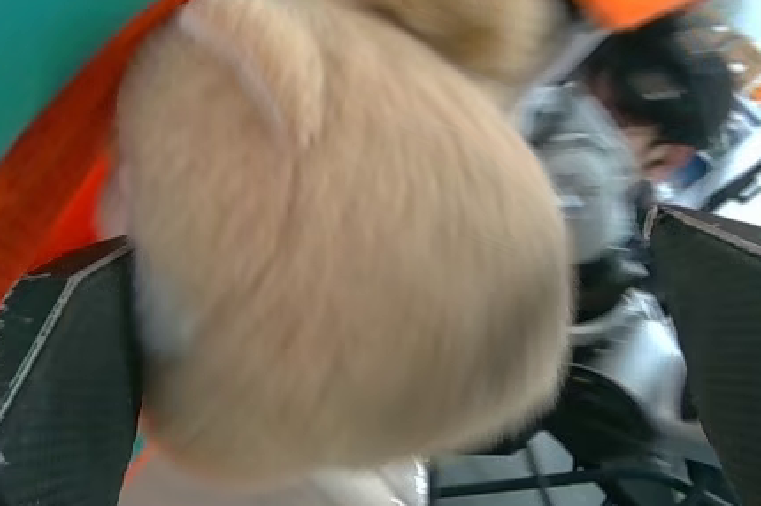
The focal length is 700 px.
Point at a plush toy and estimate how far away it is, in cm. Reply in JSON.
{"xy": [345, 209], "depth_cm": 8.3}
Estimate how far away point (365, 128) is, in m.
0.085
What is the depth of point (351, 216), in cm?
8.3
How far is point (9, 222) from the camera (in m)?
0.093
